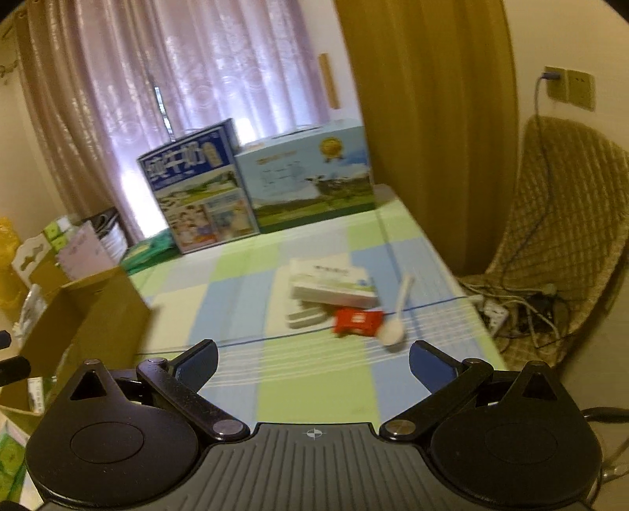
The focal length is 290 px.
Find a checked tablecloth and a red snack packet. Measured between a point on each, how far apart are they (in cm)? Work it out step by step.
Checked tablecloth: pixel (252, 299), depth: about 52.1 cm
Red snack packet: pixel (356, 320), depth: about 40.4 cm
Offset across the image: about 17.1 cm
Depth offset = 52.1 - 40.4 = 11.7 cm
Distance = sqrt(offset across the image^2 + depth offset^2) = sqrt(17.1^2 + 11.7^2) = 20.7 cm
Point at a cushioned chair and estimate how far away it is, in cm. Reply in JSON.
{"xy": [558, 236], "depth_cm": 55.3}
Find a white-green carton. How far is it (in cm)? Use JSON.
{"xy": [334, 283], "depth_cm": 42.5}
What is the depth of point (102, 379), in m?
0.06
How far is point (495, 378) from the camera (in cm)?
7.5
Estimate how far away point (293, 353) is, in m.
0.41
